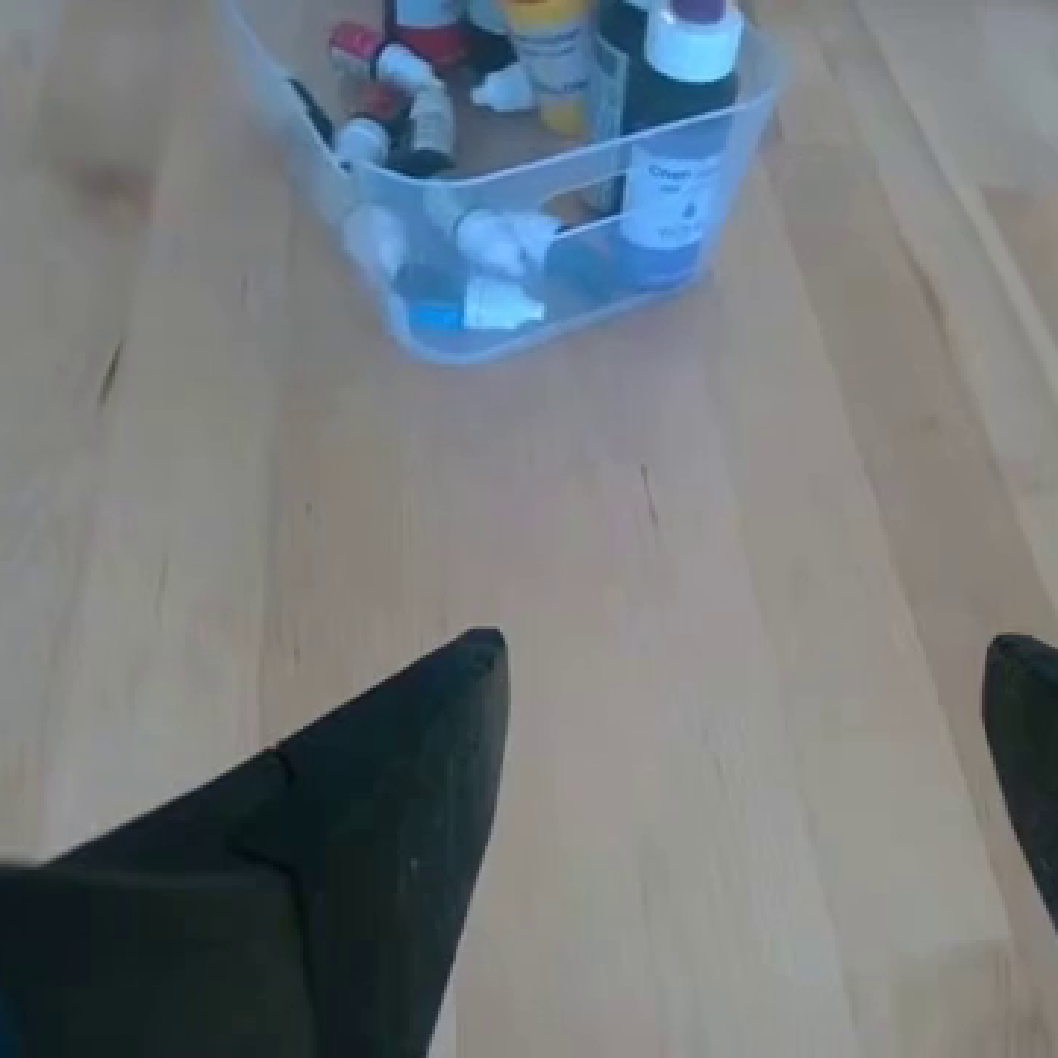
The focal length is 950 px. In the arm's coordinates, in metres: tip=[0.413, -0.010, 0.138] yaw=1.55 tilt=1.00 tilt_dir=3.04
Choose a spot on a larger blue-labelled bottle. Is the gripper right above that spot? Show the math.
Larger blue-labelled bottle: pixel (686, 83)
Spot straight below the gripper: (623, 967)
Offset right in the picture ≈ 0.003 m
Offset up in the picture ≈ 0.219 m
Picture right, in the arm's axes = (cos(yaw), sin(yaw)) = (cos(1.55), sin(1.55)) = (0.021, 1.000)
Picture up, in the arm's axes = (-sin(yaw), cos(yaw)) = (-1.000, 0.021)
Move = offset right * picture right + offset up * picture up = 0.003 * (0.021, 1.000) + 0.219 * (-1.000, 0.021) = (-0.219, 0.008) m
Target = tip + move = (0.413, -0.010) + (-0.219, 0.008) = (0.194, -0.002) m
Length of the move = sqrt((-0.219)^2 + 0.008^2) = 0.219 m
Lined up (within 0.02 m)? 0.219 >= 0.02, so no
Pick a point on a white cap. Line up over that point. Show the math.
White cap: pixel (501, 307)
Spot straight below the gripper: (623, 967)
Offset right in the picture ≈ -0.047 m
Offset up in the picture ≈ 0.191 m
Picture right, in the arm's axes = (cos(yaw), sin(yaw)) = (cos(1.55), sin(1.55)) = (0.021, 1.000)
Picture up, in the arm's axes = (-sin(yaw), cos(yaw)) = (-1.000, 0.021)
Move = offset right * picture right + offset up * picture up = -0.047 * (0.021, 1.000) + 0.191 * (-1.000, 0.021) = (-0.192, -0.043) m
Target = tip + move = (0.413, -0.010) + (-0.192, -0.043) = (0.221, -0.053) m
Length of the move = sqrt((-0.192)^2 + (-0.043)^2) = 0.197 m
Lined up before moving (within 0.02 m)? 0.197 >= 0.02, so no
